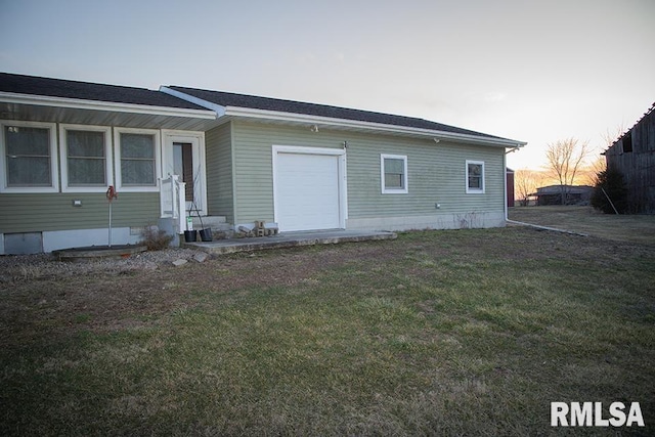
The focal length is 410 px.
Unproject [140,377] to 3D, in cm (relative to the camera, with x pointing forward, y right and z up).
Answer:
(282, -129, -109)

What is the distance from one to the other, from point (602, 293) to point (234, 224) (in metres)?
7.43

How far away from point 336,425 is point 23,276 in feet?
19.3

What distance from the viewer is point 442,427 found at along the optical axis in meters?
2.23

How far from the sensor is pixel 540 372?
2.91 meters

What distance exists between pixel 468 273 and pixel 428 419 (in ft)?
13.6

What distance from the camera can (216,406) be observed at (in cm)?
243

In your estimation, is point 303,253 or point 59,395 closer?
point 59,395

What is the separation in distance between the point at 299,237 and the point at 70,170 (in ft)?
17.5

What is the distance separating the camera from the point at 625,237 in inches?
454

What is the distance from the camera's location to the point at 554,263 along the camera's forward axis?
7.06 m

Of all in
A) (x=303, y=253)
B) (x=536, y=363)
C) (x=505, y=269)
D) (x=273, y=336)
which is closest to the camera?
(x=536, y=363)

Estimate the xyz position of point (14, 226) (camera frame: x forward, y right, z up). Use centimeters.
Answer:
(858, -655, -17)

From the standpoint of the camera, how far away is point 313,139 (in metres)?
11.2

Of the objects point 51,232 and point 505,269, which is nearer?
point 505,269

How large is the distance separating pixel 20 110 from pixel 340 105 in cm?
1099

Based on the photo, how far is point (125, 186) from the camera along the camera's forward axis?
9656 mm

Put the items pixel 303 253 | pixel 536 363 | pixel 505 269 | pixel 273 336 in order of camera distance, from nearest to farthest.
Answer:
pixel 536 363, pixel 273 336, pixel 505 269, pixel 303 253

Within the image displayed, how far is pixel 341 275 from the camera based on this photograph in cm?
604

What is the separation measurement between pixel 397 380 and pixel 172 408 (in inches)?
56.5

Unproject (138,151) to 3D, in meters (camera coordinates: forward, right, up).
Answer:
(9.89, -4.56, 1.61)

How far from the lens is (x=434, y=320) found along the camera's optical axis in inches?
159

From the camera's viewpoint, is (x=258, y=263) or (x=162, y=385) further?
(x=258, y=263)
